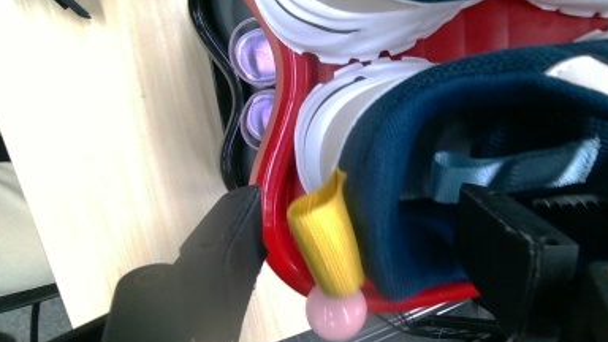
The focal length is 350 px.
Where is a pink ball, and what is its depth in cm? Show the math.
Pixel: (334, 314)
Edge pixels: (306, 312), (365, 318)
Span in the image = sqrt((365 - 306)^2 + (318 - 312)^2) = 59 px
Real span ≈ 2.8 cm
Distance from the camera = focal length * real span / span in the image = 350 * 2.8 / 59 = 16.6 cm
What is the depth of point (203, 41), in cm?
33.9
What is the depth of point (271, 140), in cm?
17.5
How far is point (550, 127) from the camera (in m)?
0.114
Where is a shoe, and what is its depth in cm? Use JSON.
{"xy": [342, 29], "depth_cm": 13.9}
